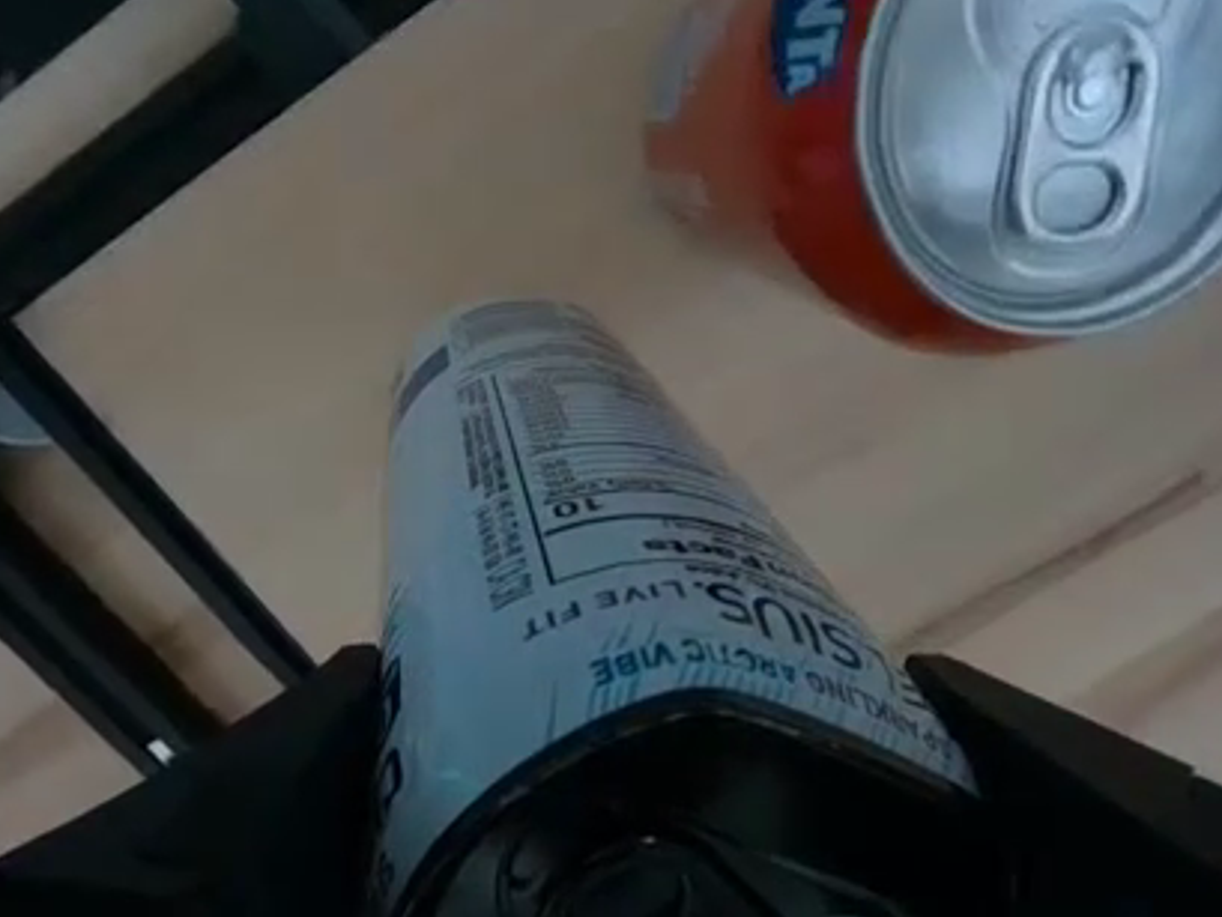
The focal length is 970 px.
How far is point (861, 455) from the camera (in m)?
0.25
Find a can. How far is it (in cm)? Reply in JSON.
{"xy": [694, 885], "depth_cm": 8.0}
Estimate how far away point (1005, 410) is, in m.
0.25
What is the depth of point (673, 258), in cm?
22.3
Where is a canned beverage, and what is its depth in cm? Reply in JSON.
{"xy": [1008, 156], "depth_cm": 10.4}
